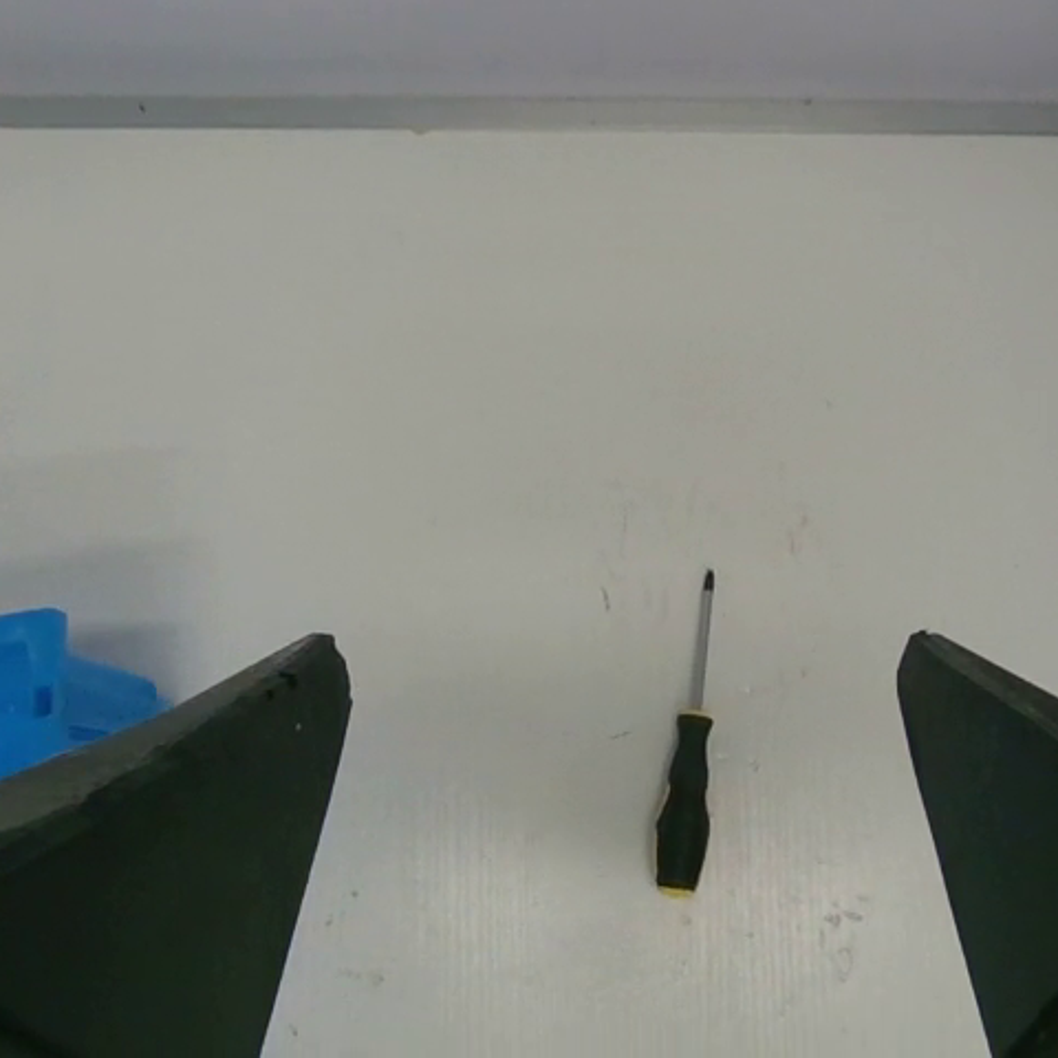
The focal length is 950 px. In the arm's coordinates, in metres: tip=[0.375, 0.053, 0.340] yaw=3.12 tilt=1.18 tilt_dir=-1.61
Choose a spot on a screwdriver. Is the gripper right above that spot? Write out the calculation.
Screwdriver: at (686, 750)
Going straight down, the gripper lands at: (616, 770)
Error right in the picture ≈ 0.033 m
Error up in the picture ≈ 0.008 m
Picture right, in the arm's axes = (cos(yaw), sin(yaw)) = (cos(3.12), sin(3.12)) = (-1.000, 0.022)
Picture up, in the arm's axes = (-sin(yaw), cos(yaw)) = (-0.022, -1.000)
Move = error right × picture right + error up × picture up = 0.033 × (-1.000, 0.022) + 0.008 × (-0.022, -1.000) = (-0.033, -0.007) m
Goal = tip + move = (0.375, 0.053) + (-0.033, -0.007) = (0.342, 0.046) m
Length of the move = √((-0.033)² + (-0.007)²) = 0.034 m
Lined up (within 0.02 m)? 0.034 ≥ 0.02, so no
